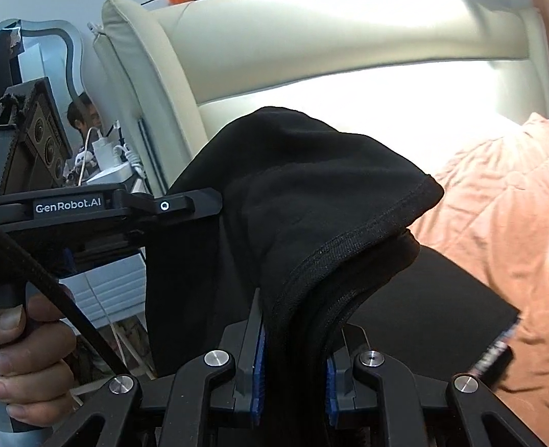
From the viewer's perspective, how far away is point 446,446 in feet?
0.192

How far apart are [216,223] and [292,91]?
0.661 metres

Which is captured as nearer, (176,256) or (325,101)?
(176,256)

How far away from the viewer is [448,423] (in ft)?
0.197

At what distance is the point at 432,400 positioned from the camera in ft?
0.214

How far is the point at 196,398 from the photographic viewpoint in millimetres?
66

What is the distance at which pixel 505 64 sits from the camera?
0.989m

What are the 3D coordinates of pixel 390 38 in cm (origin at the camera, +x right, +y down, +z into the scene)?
(33.3, -54.5, 80.7)

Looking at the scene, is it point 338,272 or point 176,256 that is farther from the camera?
point 176,256

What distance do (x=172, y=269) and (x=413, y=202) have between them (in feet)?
0.417

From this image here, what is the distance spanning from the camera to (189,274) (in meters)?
0.169

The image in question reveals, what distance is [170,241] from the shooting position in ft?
0.546

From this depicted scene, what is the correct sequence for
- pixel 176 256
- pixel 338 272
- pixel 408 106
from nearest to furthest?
pixel 338 272 < pixel 176 256 < pixel 408 106

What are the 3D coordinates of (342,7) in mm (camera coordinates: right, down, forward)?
(177, -588, 740)

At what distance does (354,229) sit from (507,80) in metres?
1.443

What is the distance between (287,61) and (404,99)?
0.374 metres

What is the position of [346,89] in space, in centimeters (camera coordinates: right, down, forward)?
(18.3, -34.7, 78.7)

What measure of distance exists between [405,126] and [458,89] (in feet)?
1.046

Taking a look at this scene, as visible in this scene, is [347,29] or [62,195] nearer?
[62,195]

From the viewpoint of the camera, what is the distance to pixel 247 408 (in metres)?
0.068

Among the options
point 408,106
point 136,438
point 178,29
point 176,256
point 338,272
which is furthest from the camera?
point 408,106

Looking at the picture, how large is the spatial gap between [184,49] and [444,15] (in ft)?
2.850

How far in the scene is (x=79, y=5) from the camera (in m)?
0.691
